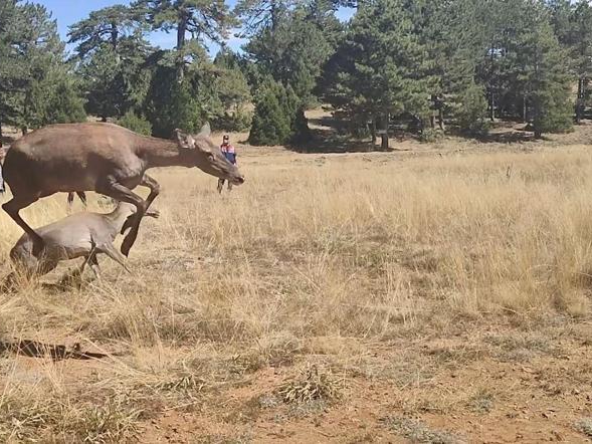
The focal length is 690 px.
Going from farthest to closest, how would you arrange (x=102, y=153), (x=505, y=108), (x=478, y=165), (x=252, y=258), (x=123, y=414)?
(x=505, y=108), (x=478, y=165), (x=252, y=258), (x=102, y=153), (x=123, y=414)

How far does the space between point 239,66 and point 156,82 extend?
63.9ft

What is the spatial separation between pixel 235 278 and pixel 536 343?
127 inches

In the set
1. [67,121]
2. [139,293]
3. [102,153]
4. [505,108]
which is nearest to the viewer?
[102,153]

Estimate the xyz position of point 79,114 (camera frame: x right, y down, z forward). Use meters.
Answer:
(-13.15, -6.58, 41.36)

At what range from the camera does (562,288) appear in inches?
281

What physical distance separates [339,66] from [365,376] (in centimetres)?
4586

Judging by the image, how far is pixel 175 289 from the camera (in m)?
7.60

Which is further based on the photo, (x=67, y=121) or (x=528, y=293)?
(x=67, y=121)

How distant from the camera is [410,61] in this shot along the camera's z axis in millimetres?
47767

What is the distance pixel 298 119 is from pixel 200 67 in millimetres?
8738

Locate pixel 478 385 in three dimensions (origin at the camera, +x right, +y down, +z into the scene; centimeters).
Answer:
(129, 115, 494)

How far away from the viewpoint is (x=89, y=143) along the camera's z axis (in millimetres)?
6078

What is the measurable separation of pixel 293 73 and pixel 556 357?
57657mm

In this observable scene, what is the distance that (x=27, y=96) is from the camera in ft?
149

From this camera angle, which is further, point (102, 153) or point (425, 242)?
point (425, 242)

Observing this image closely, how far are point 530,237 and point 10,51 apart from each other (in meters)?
43.3

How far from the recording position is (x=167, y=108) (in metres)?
45.4

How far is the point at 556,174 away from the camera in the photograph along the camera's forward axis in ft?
64.7

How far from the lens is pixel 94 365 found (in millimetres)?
5445

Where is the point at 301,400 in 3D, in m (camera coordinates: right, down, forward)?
(0.03, 1.21, 4.69)

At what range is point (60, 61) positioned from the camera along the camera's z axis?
166 feet
